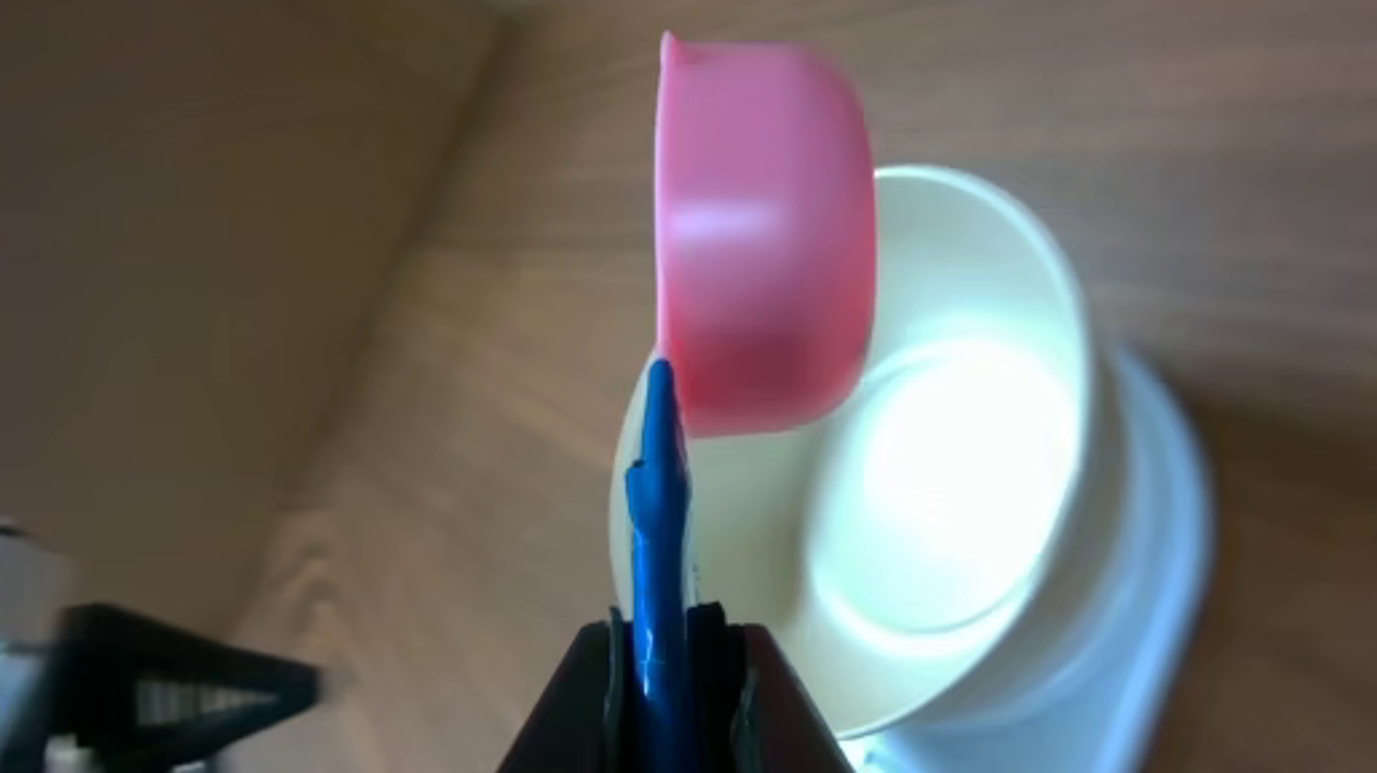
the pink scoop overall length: 6.1 cm
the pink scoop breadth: 3.3 cm
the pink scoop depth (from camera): 12.6 cm
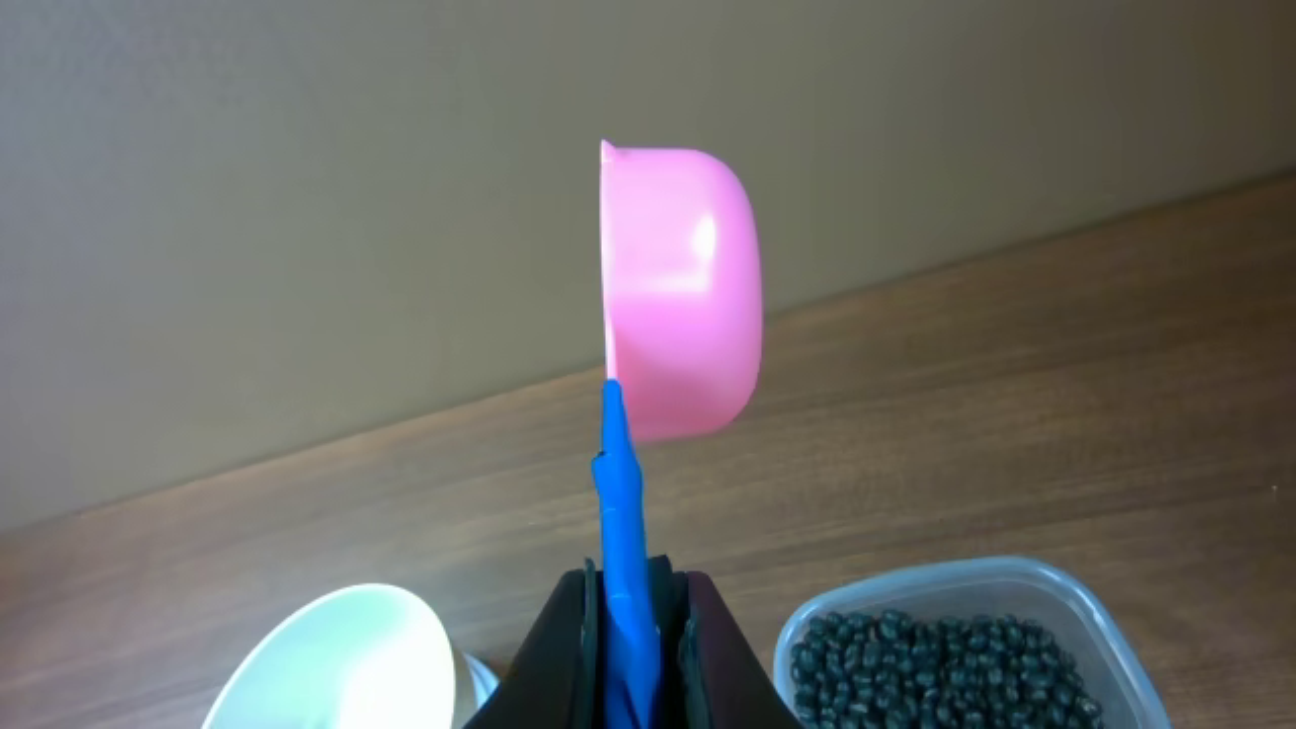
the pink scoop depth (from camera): 12.9 cm
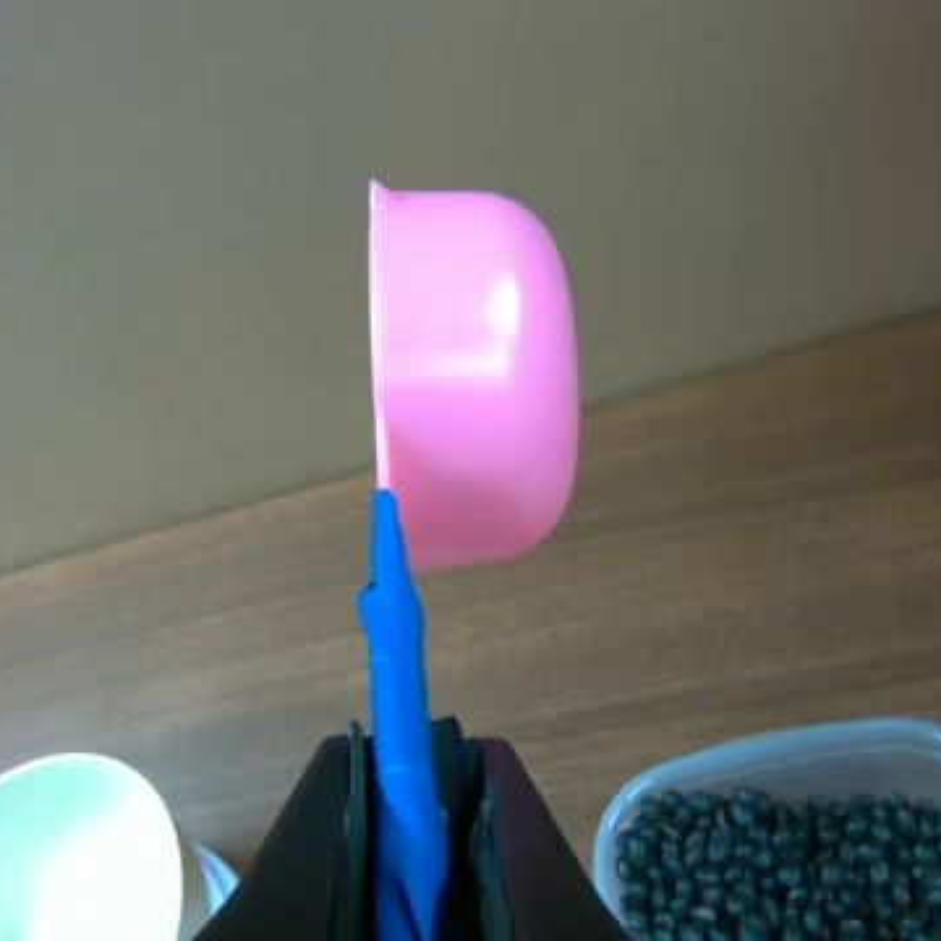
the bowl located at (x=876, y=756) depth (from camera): 33.7 cm
